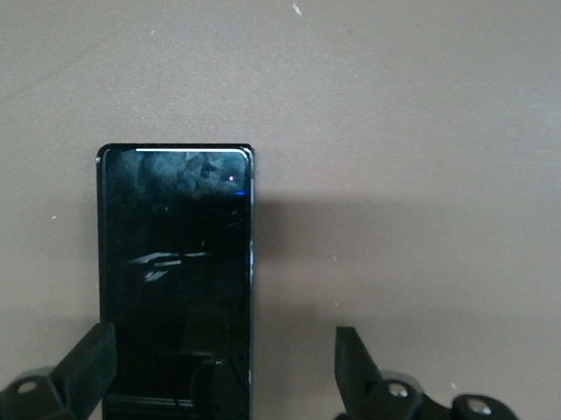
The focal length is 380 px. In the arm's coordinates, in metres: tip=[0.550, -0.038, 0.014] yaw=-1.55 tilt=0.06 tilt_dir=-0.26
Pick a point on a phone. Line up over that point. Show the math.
Phone: pixel (176, 275)
Where the gripper would land: (229, 327)
Error right in the image ≈ -0.023 m
Error up in the image ≈ 0.024 m
Image right, in the arm's axes = (cos(yaw), sin(yaw)) = (cos(-1.55), sin(-1.55)) = (0.021, -1.000)
Image up, in the arm's axes = (-sin(yaw), cos(yaw)) = (1.000, 0.021)
Move = error right · image right + error up · image up = -0.023 · (0.021, -1.000) + 0.024 · (1.000, 0.021) = (0.024, 0.024) m
New position = tip + move = (0.550, -0.038) + (0.024, 0.024) = (0.574, -0.014) m
Distance to move = √(0.024² + 0.024²) = 0.034 m
Lined up before moving (within 0.02 m)? 0.034 ≥ 0.02, so no
